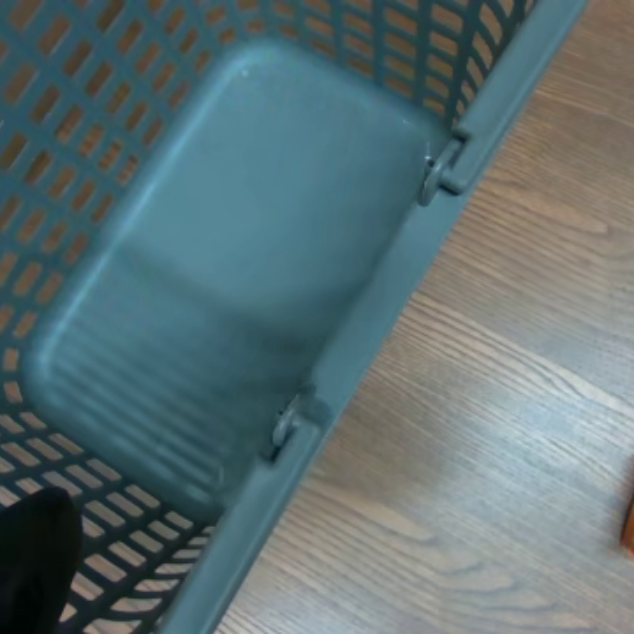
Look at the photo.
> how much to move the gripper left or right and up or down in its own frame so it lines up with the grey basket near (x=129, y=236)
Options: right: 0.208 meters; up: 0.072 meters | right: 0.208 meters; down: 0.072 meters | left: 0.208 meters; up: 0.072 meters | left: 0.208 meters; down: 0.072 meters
left: 0.208 meters; down: 0.072 meters
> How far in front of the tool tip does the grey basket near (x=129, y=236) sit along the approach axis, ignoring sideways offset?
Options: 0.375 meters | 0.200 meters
0.375 meters
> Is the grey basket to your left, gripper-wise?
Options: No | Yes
Yes
